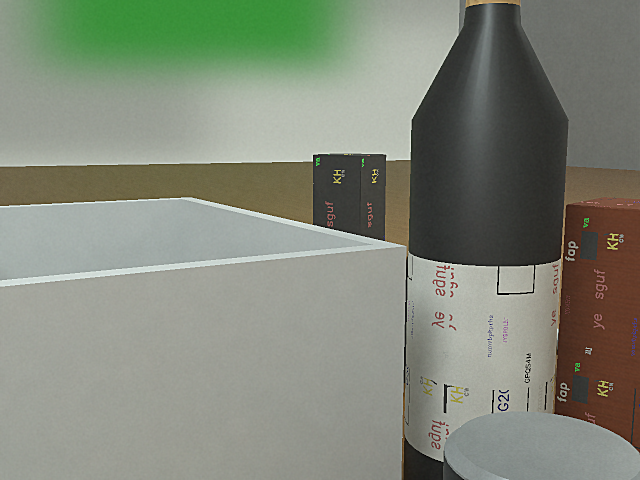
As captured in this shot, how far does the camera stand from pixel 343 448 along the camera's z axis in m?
0.344

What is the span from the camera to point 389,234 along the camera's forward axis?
61.76 inches

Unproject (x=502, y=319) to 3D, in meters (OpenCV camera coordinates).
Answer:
(0.098, 0.043, 0.379)

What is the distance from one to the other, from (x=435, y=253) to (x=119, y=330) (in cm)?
18.3

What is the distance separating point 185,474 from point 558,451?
0.503 feet

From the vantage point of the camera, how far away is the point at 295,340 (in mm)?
321

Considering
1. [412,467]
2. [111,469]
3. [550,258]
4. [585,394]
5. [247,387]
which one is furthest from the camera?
[585,394]

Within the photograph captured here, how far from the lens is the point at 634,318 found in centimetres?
43.8

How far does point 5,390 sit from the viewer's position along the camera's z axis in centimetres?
25.9

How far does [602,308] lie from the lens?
0.450m

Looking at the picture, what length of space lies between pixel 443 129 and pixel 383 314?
4.19 inches

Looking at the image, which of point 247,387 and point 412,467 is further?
point 412,467

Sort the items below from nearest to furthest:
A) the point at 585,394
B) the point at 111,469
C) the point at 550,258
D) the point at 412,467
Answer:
the point at 111,469 → the point at 550,258 → the point at 412,467 → the point at 585,394

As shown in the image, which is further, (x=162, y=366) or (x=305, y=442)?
(x=305, y=442)

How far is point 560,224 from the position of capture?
1.283 ft

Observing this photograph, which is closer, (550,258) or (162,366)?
(162,366)

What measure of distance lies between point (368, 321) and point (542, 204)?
117mm

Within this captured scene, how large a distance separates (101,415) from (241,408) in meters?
0.061

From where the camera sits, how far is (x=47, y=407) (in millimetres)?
268

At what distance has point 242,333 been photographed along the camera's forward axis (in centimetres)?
30.7

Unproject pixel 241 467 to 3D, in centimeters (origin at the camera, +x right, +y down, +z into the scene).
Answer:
(-3.5, 10.2, 31.5)

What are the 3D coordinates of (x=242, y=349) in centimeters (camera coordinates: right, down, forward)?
(-3.4, 4.8, 30.8)

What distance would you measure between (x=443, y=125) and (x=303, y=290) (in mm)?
125
